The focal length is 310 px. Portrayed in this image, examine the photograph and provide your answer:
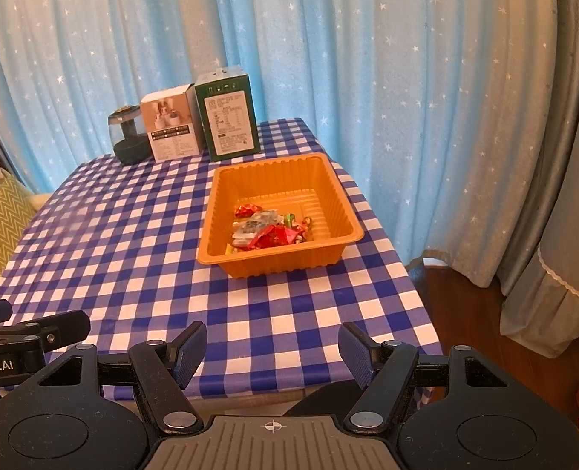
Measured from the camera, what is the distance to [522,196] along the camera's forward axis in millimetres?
977

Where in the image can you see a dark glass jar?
(126, 137)

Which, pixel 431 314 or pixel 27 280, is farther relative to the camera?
pixel 431 314

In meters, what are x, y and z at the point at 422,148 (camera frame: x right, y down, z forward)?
(0.470, -0.306, 1.029)

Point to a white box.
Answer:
[171, 127]

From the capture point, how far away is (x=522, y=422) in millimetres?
46

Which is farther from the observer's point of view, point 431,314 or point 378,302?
point 431,314

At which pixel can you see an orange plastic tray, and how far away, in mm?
(337, 202), 488 mm

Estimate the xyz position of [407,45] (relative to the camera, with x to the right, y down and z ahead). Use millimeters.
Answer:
(368, -584, 809)

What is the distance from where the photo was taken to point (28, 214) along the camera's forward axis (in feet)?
3.819

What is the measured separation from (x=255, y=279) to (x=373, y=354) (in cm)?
36.8

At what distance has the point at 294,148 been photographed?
2.580ft

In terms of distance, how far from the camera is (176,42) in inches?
36.96

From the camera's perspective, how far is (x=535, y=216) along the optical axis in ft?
3.231

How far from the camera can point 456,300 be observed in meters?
1.288

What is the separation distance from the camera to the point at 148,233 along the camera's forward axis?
569mm

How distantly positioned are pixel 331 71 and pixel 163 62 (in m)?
0.590

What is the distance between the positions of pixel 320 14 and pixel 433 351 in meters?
0.980

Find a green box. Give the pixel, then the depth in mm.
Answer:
(229, 116), 715 mm

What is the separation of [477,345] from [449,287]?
325 mm
